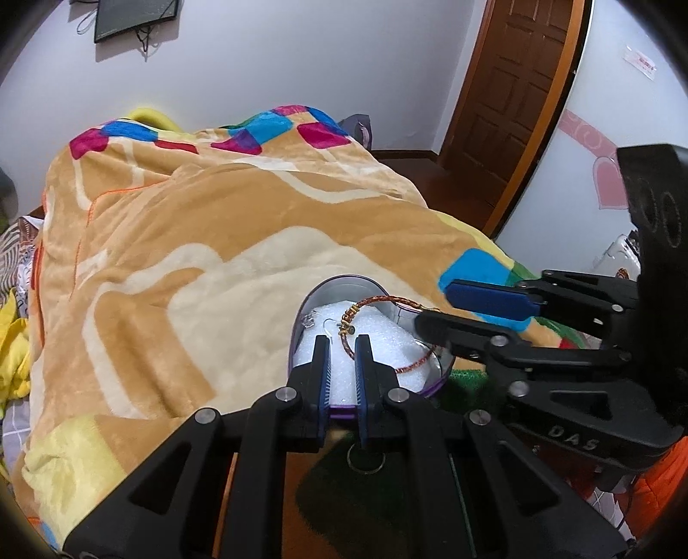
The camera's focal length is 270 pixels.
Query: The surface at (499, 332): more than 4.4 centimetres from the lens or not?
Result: Yes
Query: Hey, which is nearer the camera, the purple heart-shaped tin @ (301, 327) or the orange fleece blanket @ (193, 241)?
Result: Pretty sure it's the purple heart-shaped tin.
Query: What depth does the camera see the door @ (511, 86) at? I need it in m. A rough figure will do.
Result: It's 1.13 metres away.
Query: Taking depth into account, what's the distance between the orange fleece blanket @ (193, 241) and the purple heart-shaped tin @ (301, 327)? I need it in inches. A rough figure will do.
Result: About 5 inches.
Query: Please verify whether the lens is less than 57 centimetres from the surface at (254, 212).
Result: Yes
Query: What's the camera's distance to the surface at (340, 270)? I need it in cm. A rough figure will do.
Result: That's 22 centimetres.
